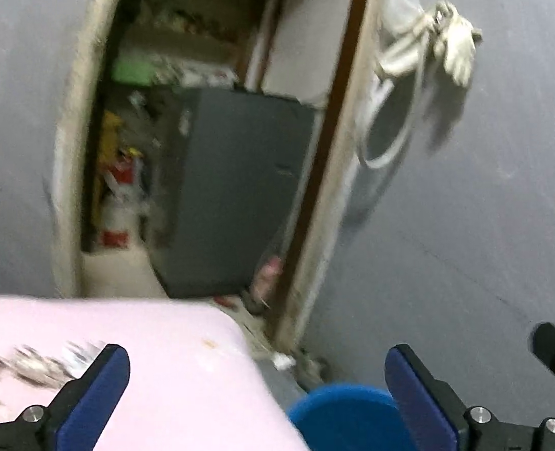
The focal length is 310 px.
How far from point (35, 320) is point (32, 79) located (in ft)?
1.641

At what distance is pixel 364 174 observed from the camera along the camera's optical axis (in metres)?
0.968

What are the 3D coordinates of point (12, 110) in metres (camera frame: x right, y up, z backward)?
(-0.531, 0.260, -0.434)

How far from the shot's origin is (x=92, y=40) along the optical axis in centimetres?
48.1

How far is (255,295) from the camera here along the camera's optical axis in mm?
1308

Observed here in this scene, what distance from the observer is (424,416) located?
0.237 feet

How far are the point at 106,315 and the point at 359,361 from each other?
832 mm

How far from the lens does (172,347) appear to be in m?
0.302

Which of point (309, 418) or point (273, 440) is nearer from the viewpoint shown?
point (273, 440)

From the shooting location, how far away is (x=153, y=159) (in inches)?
57.94

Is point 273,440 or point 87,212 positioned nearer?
point 273,440

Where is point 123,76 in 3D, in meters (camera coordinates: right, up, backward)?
(-0.806, 0.836, -1.408)

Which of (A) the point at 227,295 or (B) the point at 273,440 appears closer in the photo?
(B) the point at 273,440

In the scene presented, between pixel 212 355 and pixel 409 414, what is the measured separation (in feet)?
0.869

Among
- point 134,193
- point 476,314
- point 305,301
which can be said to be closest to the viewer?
point 476,314

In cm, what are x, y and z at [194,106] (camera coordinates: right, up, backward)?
(-27.6, 41.6, -99.4)

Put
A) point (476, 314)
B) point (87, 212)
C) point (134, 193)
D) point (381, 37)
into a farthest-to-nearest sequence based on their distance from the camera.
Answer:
point (134, 193) → point (87, 212) → point (381, 37) → point (476, 314)

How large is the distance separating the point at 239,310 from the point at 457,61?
119.9cm

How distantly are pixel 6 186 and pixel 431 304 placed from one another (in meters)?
1.055

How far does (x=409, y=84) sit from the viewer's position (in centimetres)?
76.3

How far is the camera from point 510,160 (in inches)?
22.18

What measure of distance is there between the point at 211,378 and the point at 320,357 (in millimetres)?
860

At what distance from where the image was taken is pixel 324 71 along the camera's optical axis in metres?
1.233
